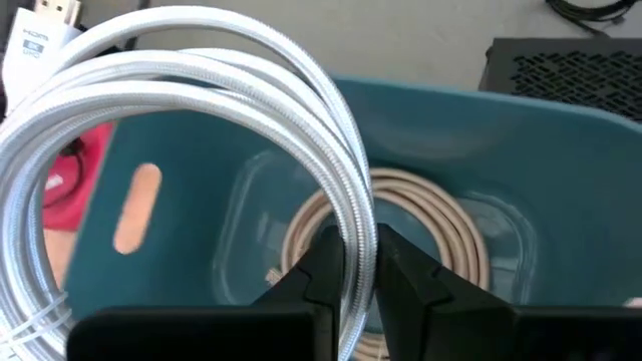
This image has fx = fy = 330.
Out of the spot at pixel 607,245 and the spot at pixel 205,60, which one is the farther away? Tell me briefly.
The spot at pixel 607,245 is deeper.
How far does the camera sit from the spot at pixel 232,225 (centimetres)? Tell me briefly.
The spot at pixel 232,225 sits about 28.0 cm away.
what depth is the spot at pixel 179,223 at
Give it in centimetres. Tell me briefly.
Somewhere near 24.0 cm.
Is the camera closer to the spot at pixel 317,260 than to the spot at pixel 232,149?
Yep.
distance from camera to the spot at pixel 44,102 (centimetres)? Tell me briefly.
I'd say 8.3 cm.
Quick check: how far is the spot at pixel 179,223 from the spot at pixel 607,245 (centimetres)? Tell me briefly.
Around 25.8 cm, point to point.
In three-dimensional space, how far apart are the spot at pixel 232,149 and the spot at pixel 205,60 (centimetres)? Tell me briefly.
~18.4 cm
